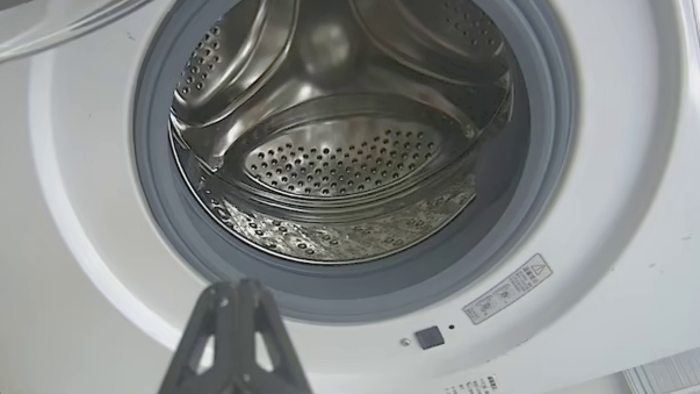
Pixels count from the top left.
camera to the point at (276, 73) distance pls
Reply in plain English.
The distance from the camera to the point at (276, 73) is 83.0 cm.
camera to the point at (615, 209) distance pls
Reply in plain English.
The distance from the camera to the point at (615, 209) is 50.2 cm.
camera to the point at (543, 67) distance pls
Reply in plain English.
The distance from the camera to the point at (543, 67) is 44.9 cm.
